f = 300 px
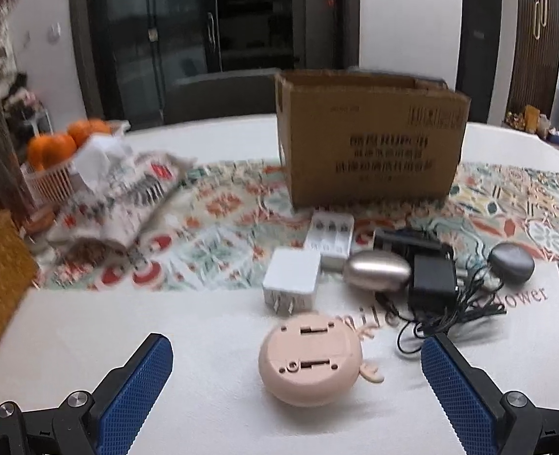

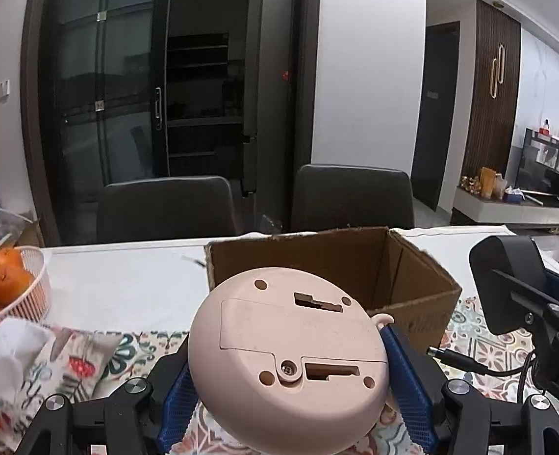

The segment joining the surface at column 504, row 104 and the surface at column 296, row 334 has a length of 326.4 cm.
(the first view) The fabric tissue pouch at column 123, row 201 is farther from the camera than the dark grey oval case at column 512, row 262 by 8.6 cm.
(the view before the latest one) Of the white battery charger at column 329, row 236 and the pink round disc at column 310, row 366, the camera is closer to the pink round disc.
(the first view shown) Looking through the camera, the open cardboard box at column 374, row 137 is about 32.1 cm away.
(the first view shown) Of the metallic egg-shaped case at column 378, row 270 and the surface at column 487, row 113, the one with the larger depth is the surface at column 487, row 113.
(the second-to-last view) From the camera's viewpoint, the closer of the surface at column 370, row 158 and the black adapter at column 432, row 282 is the black adapter at column 432, row 282.
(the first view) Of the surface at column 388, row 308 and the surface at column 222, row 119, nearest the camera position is the surface at column 388, row 308.
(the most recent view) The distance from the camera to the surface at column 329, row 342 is 8.7 cm.
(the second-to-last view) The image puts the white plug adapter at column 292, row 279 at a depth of 25.1 cm.
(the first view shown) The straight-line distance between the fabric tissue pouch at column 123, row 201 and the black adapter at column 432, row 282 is 34.1 cm.
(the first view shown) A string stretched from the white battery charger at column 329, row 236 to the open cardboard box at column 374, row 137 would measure 12.5 cm.
